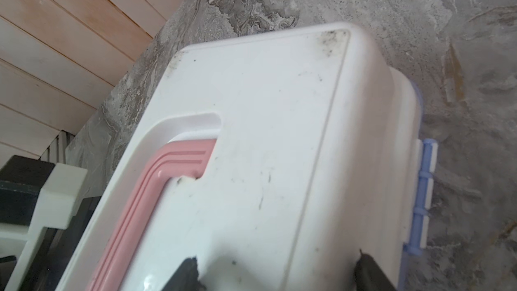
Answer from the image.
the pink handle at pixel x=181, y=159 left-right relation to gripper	left
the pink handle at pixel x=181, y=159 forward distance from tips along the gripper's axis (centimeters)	5.1
